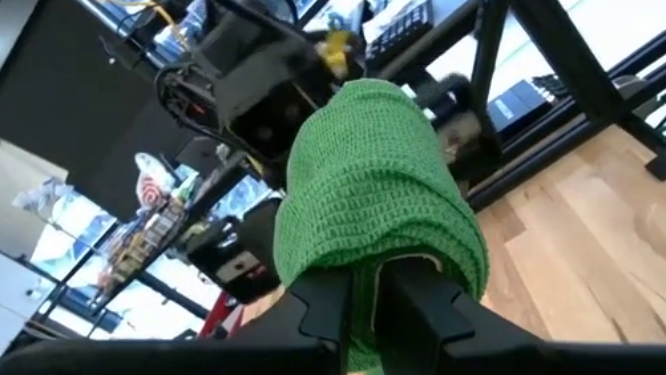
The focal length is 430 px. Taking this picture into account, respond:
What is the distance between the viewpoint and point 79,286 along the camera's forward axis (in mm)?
3998

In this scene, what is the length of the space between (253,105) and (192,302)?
311.5 centimetres

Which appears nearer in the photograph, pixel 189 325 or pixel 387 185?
pixel 387 185

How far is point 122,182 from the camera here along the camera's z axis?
3650 mm

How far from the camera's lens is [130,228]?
2.59 meters

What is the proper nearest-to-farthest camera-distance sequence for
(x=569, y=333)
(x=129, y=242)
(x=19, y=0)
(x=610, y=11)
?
1. (x=569, y=333)
2. (x=610, y=11)
3. (x=129, y=242)
4. (x=19, y=0)

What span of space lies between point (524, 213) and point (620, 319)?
183 millimetres

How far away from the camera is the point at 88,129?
3461mm

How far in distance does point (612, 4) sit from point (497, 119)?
1.99 meters

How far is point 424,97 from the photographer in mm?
247

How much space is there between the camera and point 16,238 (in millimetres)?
3899

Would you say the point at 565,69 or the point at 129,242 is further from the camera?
the point at 129,242

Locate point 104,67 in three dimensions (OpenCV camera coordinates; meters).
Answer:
(-1.771, -0.929, 3.231)

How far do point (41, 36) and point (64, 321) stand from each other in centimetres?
264.5

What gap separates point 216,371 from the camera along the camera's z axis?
0.112ft

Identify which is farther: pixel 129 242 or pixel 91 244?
pixel 91 244

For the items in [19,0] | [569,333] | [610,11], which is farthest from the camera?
[19,0]

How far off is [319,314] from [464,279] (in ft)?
0.14

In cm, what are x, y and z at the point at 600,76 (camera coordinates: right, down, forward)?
(30.7, -12.8, 50.5)

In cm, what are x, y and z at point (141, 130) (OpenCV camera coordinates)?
(-156.4, -45.9, 343.0)

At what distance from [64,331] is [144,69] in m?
4.04

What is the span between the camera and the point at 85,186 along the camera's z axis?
369.5 cm

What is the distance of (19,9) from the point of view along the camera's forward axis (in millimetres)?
3036
